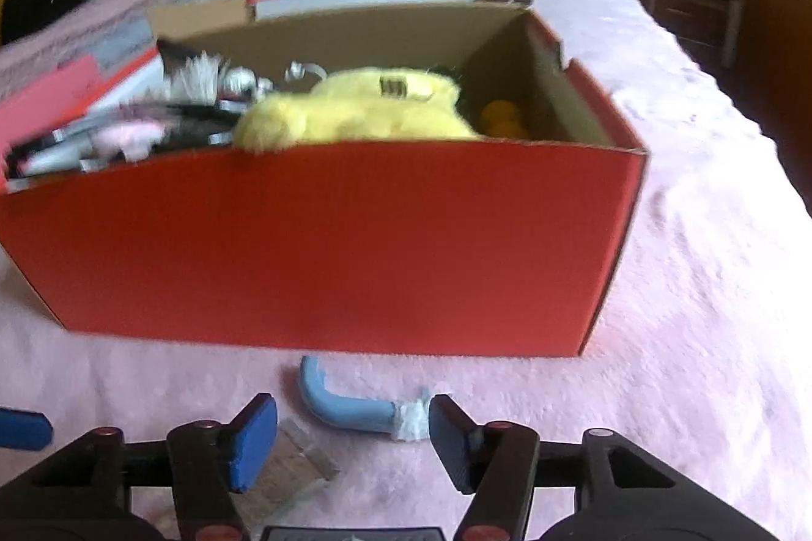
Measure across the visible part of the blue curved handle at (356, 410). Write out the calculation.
Physical size: about 4.9 cm
Endpoints: (299, 377), (392, 431)
Apparent size = sqrt((392 - 299)^2 + (431 - 377)^2) = 108 px
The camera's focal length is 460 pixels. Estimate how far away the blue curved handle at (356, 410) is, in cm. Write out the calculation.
Depth = focal length * physical size / apparent size = 460 * 4.9 / 108 = 20.9 cm
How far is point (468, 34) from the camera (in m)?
0.313
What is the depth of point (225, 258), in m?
0.199
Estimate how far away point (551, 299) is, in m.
0.185
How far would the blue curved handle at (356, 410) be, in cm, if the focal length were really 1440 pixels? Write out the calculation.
Depth = focal length * physical size / apparent size = 1440 * 4.9 / 108 = 65.3 cm
